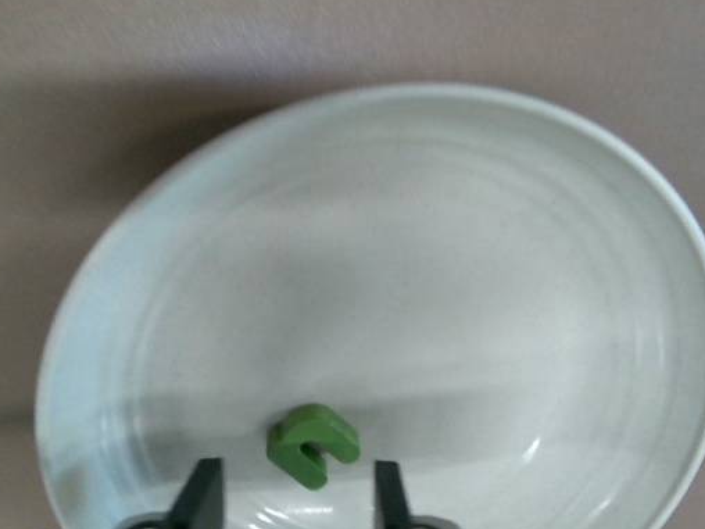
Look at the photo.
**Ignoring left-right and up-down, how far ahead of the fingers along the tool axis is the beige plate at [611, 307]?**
Roughly 0.009 m.

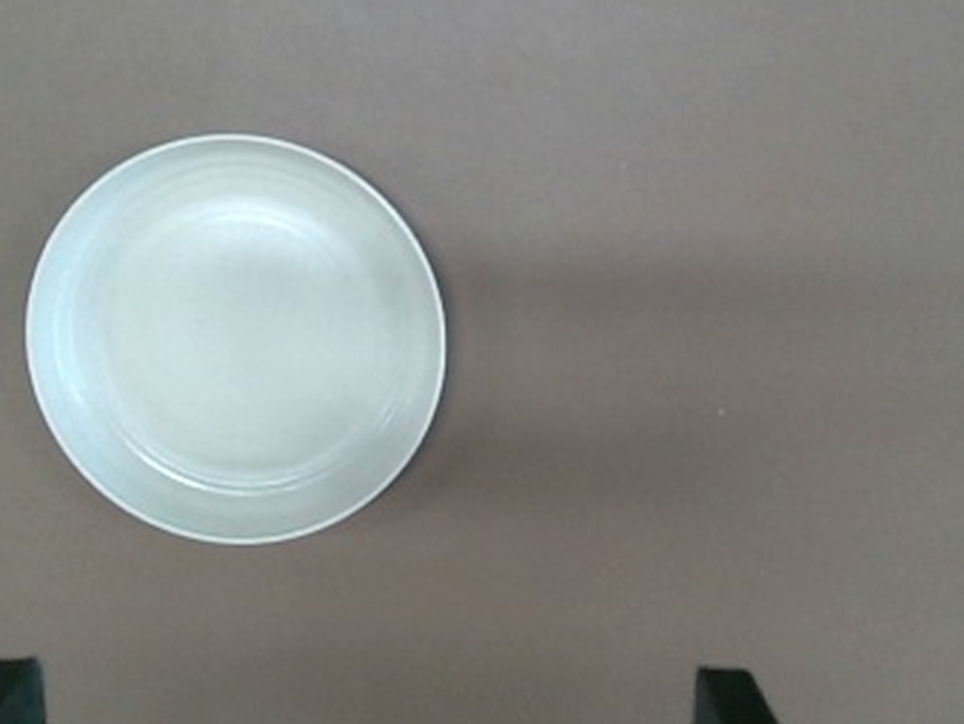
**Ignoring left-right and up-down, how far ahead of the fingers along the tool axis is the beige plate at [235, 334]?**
Roughly 0.383 m.

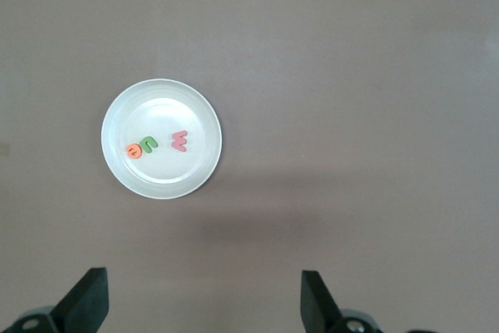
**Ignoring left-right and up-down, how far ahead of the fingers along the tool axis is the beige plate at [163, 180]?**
Roughly 0.407 m.

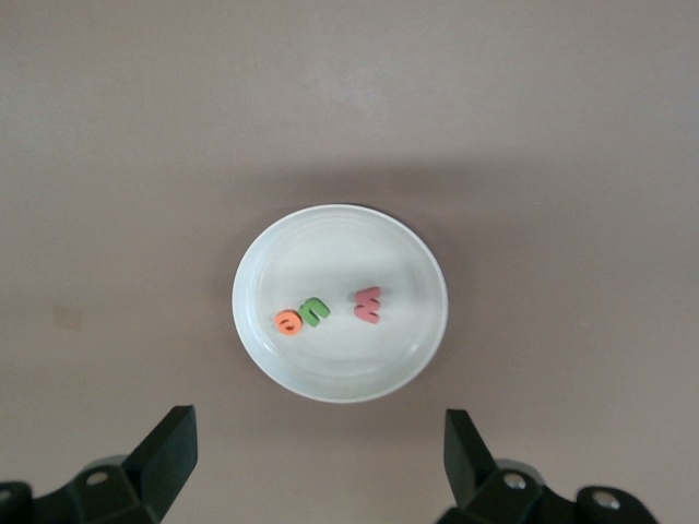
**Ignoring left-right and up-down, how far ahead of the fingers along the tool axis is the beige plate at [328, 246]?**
Roughly 0.241 m.

